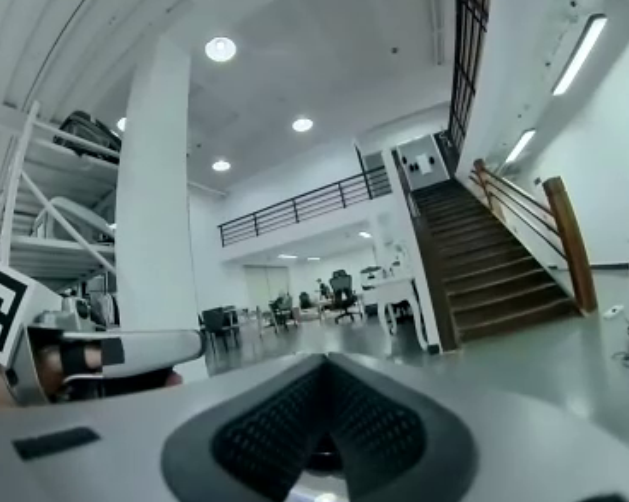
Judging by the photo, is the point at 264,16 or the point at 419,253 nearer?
the point at 419,253

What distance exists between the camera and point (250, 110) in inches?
224.13

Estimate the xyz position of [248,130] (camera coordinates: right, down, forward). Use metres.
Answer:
(-1.791, -3.204, 6.344)

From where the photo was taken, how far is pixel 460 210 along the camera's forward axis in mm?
4412

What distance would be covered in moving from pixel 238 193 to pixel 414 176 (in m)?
5.664

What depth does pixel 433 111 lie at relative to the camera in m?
6.479

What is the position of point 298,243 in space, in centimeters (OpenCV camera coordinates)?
(-46.9, -21.7, 738.8)

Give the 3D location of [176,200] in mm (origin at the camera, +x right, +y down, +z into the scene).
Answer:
(-636, -223, 1095)

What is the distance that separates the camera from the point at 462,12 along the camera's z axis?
2130mm

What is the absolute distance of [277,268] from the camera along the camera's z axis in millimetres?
7828

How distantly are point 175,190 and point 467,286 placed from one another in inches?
120.66

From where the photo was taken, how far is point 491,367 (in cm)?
156.7

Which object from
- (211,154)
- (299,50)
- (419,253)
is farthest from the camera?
(211,154)

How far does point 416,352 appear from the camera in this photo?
2397mm

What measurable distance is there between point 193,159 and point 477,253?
7469 mm

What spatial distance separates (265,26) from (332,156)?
13.296ft

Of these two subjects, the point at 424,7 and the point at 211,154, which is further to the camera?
the point at 211,154

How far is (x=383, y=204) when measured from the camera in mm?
6372

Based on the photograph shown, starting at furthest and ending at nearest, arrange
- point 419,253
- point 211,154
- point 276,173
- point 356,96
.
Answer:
point 276,173, point 211,154, point 356,96, point 419,253

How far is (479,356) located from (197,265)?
23.016 ft

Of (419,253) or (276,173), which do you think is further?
(276,173)

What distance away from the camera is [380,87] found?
599.7 centimetres

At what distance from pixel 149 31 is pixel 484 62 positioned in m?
3.119
